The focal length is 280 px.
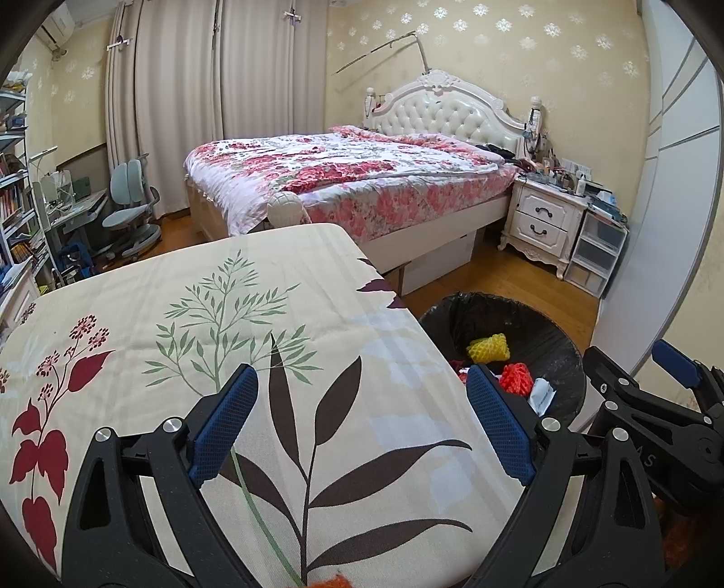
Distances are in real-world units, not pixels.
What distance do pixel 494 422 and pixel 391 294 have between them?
10.11 inches

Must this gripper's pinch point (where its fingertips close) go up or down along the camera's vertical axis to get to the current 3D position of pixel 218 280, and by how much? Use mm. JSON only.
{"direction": "up", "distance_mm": 51}

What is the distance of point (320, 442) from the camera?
179 mm

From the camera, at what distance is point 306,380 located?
22.5 centimetres

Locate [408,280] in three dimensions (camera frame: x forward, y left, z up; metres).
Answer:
(1.324, -0.219, 0.057)

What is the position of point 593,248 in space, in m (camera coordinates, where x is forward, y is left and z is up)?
(1.335, -1.484, 0.279)

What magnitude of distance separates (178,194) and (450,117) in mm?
2703

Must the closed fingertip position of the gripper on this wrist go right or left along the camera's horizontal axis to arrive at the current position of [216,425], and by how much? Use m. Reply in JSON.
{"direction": "left", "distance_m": 0.047}

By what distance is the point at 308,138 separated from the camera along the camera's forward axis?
6.980ft

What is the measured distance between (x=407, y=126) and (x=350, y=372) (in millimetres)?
2746

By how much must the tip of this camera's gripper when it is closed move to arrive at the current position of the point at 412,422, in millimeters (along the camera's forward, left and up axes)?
(68, -38, -66)

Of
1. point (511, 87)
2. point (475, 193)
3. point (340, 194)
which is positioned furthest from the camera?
point (511, 87)

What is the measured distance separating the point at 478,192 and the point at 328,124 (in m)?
2.534

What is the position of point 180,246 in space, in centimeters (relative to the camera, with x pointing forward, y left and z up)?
(186.4, 145.0, 36.2)

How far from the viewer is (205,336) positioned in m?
0.254

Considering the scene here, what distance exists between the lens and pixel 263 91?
2272mm

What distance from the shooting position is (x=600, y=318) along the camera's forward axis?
3.620ft

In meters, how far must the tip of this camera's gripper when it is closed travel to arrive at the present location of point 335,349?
0.130

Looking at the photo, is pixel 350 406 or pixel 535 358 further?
pixel 535 358

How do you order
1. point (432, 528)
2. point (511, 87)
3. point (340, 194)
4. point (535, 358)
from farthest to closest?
point (511, 87)
point (340, 194)
point (535, 358)
point (432, 528)

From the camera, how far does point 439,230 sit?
123.2 centimetres

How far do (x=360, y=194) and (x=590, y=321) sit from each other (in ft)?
4.760

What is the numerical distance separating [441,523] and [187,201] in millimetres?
3094

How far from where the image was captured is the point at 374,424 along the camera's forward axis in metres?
0.195

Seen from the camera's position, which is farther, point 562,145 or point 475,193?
point 562,145

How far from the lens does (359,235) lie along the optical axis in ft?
2.966

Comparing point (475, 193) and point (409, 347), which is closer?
point (409, 347)
